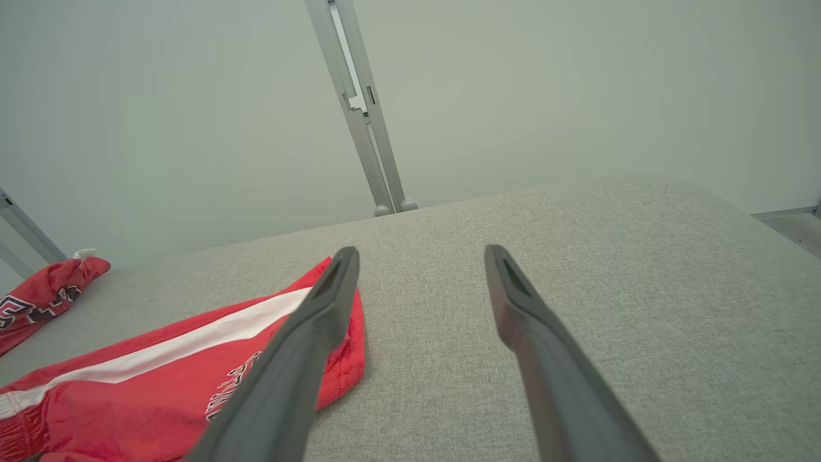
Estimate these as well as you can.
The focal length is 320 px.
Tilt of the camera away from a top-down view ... 58°
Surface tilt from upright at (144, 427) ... 71°
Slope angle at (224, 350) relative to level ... 6°
